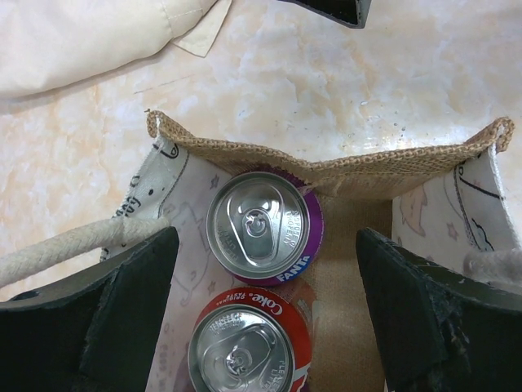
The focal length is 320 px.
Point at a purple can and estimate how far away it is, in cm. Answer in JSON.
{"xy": [265, 228], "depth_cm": 15.7}
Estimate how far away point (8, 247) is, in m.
0.333
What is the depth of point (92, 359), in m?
0.078
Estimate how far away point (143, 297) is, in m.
0.109
